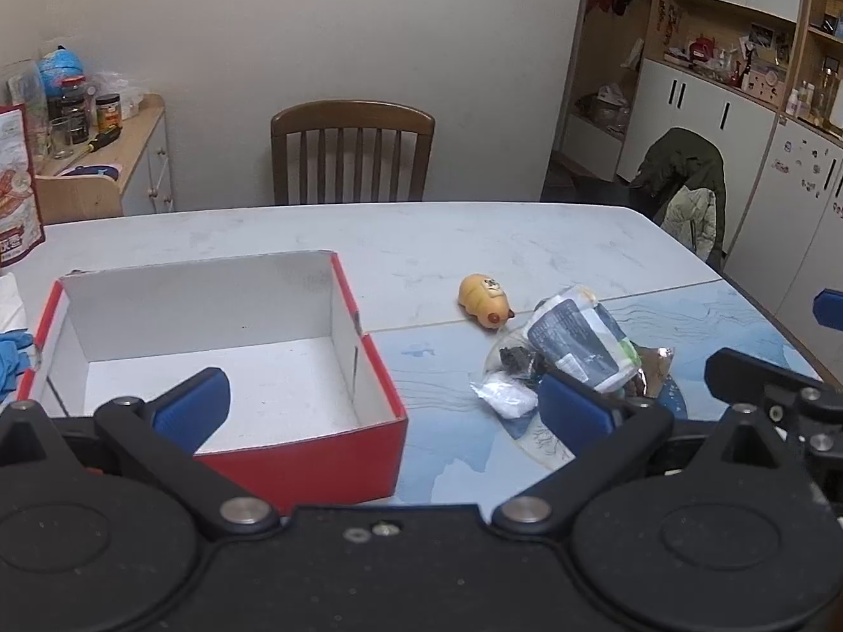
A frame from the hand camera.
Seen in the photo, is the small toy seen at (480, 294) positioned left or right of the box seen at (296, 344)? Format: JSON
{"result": "right"}
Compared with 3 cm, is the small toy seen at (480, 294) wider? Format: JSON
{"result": true}
